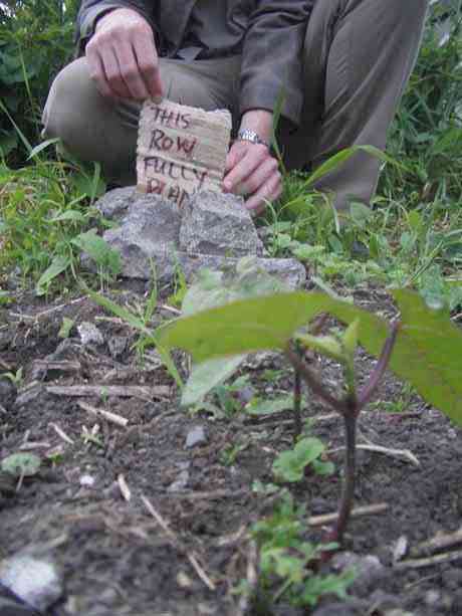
What is the distance between the small weed near column 293, row 560 and the spot at pixel column 127, row 370, measured point to point? Roughly is fine.
Answer: Looks like 27 cm.
distance from camera to the green leaf near column 242, row 326? Roughly is fine.
Answer: The green leaf near column 242, row 326 sits about 49 cm away.
which is deeper the spot at pixel column 224, row 395 or the plant stalk near column 347, row 479
Answer: The spot at pixel column 224, row 395, by depth.
The spot at pixel column 18, row 476 and the small weed near column 293, row 560: which is further from the camera?
Answer: I'd go with the spot at pixel column 18, row 476.
I'd like the distance from the camera to the spot at pixel column 381, row 522. Roughly is fine.
Answer: 59 cm or so.
How much distance separates the camera from the spot at pixel column 127, row 370? Roughly is fine.
Answer: 75 cm or so.
So how far is the green leaf near column 242, row 326 from the plant stalk near column 347, row 479? Roughly is fine.
Answer: Looks like 9 cm.
